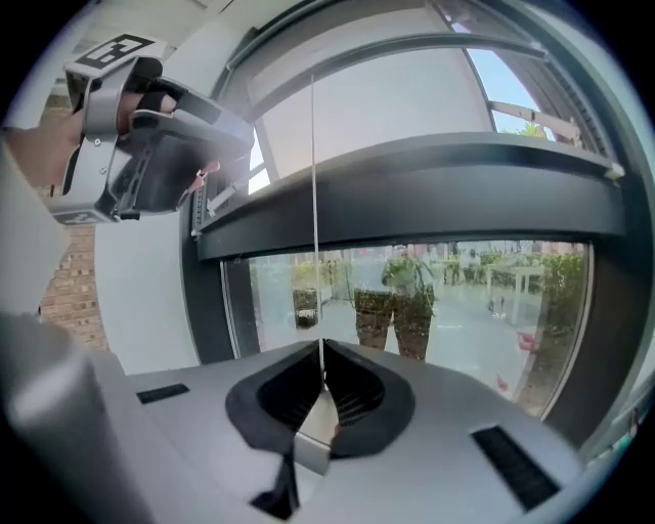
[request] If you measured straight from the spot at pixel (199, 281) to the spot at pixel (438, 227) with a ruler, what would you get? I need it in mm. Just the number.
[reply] 538
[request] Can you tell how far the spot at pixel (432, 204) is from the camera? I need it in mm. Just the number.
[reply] 119
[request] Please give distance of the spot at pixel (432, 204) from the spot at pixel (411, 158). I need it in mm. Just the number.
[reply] 47
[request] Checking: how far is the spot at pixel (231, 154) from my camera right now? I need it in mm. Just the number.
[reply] 110
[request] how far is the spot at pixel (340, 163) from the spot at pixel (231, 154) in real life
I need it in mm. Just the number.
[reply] 105
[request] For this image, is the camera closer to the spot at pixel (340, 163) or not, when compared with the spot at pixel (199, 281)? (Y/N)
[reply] Y
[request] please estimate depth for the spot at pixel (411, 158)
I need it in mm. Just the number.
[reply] 116
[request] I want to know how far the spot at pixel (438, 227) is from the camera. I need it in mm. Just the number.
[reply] 119
